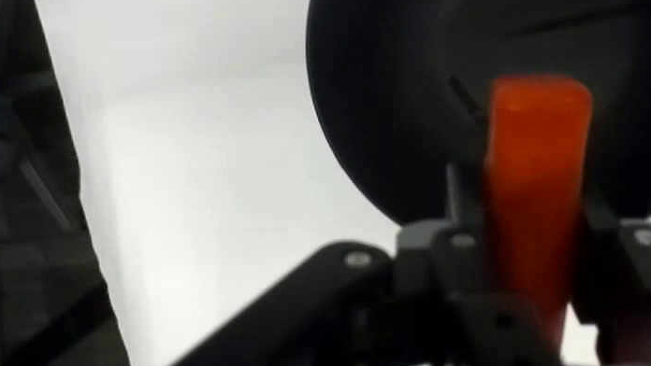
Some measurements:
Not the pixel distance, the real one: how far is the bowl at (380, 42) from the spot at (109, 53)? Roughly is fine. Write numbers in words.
Eight inches
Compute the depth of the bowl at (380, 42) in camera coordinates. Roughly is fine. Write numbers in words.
Thirteen inches
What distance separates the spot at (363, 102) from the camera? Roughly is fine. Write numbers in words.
Thirteen inches
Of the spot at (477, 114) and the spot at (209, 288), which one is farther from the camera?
The spot at (209, 288)
